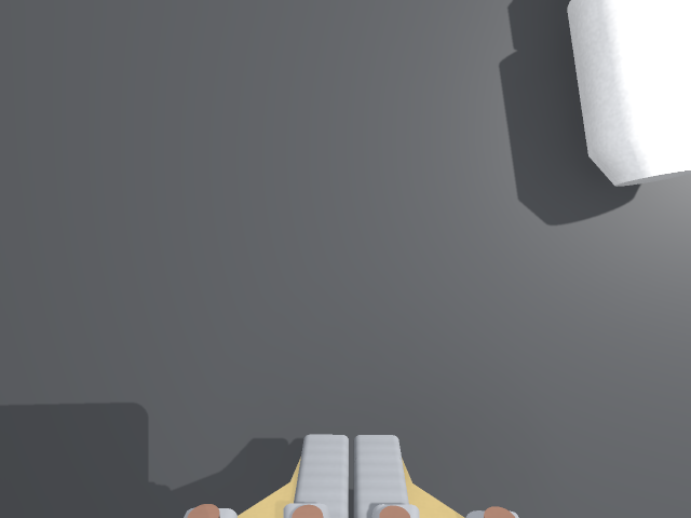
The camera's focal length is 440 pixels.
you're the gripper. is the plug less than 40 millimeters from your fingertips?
no
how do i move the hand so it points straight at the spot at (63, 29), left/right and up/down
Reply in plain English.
Slide 80 millimeters to the left and 98 millimeters up.
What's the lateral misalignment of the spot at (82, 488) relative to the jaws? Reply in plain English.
Maybe 76 millimeters to the left.
